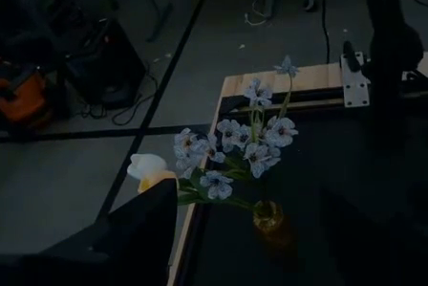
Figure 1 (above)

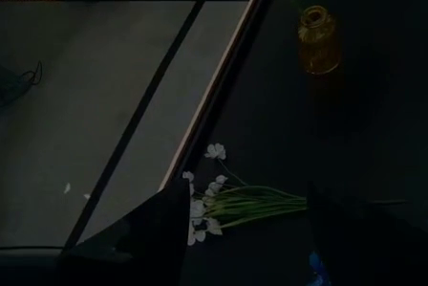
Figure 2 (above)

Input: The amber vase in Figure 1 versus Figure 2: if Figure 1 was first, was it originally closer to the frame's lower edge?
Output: yes
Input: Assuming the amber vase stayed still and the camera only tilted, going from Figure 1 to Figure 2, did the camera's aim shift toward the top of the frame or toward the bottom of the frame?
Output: toward the bottom of the frame
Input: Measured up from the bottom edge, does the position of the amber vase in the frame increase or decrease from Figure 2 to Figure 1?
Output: decrease
